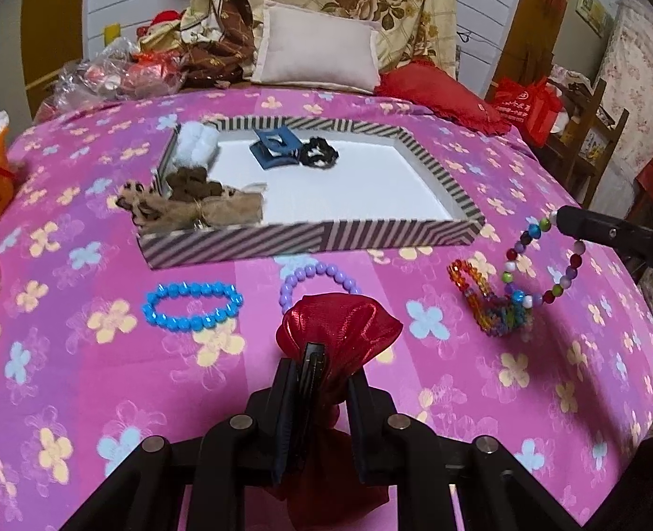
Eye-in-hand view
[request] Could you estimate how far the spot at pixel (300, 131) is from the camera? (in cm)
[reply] about 38.1 centimeters
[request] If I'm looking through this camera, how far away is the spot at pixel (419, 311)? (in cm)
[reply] about 22.8 centimeters
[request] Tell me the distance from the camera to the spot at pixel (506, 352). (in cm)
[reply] about 21.4 centimeters
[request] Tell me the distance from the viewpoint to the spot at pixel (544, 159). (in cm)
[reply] about 96.0 centimeters
